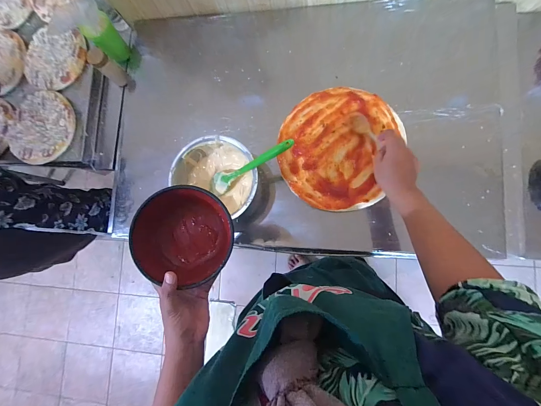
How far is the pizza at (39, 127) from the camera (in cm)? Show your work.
Endpoints: (40, 90), (40, 165)
Real size ≈ 20.6 cm
Apparent size = 165 − 90 = 75 px
Focal length ≈ 250 px
Distance from the camera = focal length × real size ÷ apparent size = 250 × 20.6 ÷ 75 = 68.7 cm
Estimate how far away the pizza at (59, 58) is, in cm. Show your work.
Endpoints: (47, 25), (47, 89)
Real size ≈ 18.2 cm
Apparent size = 89 − 25 = 64 px
Distance from the camera = focal length × real size ÷ apparent size = 250 × 18.2 ÷ 64 = 71.1 cm
